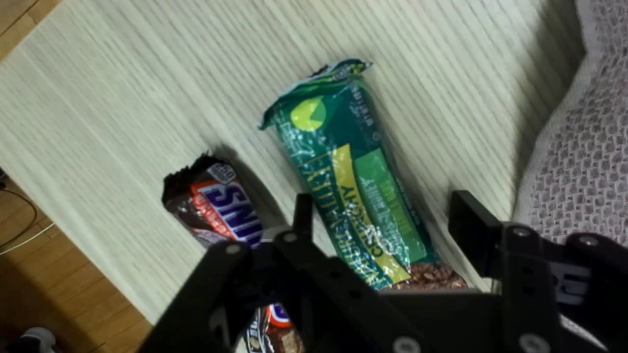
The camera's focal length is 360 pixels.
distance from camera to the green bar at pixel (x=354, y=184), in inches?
Around 5.7 in
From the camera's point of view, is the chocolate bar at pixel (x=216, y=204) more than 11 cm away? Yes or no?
Yes
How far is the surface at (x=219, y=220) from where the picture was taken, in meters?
Around 0.150 m
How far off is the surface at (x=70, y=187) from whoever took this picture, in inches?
Around 7.1 in
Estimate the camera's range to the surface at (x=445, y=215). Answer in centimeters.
Around 17.4 cm
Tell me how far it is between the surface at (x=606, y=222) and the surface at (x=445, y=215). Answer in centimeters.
Around 7.1 cm
